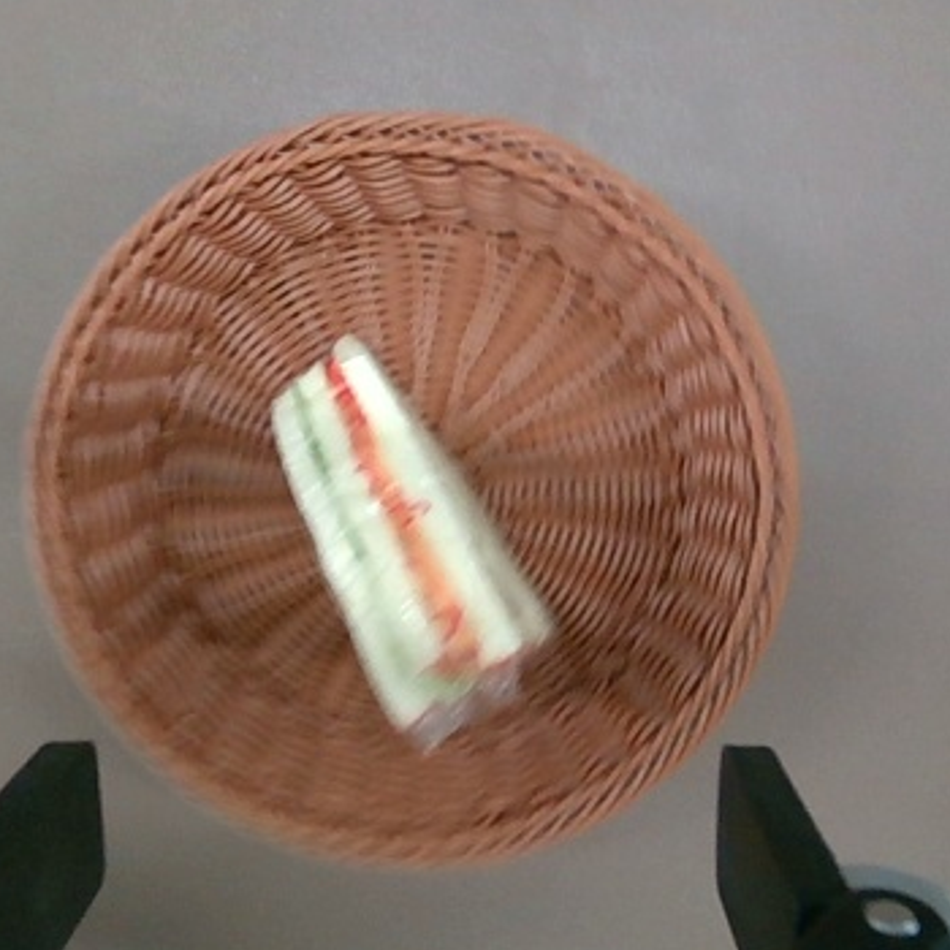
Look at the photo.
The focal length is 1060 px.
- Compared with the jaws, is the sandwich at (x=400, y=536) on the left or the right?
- Left
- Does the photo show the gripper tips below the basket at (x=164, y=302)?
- Yes
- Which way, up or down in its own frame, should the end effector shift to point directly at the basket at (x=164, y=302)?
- Up
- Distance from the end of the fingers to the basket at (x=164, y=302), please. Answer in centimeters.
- 28.6 centimeters
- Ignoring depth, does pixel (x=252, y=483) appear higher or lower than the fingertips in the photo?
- Higher
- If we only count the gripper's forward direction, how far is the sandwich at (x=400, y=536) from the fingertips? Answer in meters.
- 0.194 meters
